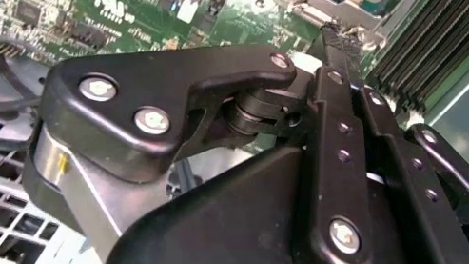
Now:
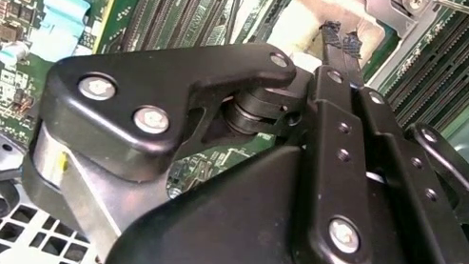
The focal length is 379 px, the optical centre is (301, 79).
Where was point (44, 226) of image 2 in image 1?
hidden
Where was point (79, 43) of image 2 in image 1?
out of view
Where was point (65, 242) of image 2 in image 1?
hidden
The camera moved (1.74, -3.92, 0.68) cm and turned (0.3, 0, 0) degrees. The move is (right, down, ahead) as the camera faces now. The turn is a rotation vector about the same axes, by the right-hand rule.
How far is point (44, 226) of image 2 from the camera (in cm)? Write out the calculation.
Match in image 1: hidden, so can't triangulate
Estimated depth ≈ 24.1 cm
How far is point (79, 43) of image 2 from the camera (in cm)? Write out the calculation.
Match in image 1: out of view, so can't triangulate
Estimated depth ≈ 17.4 cm
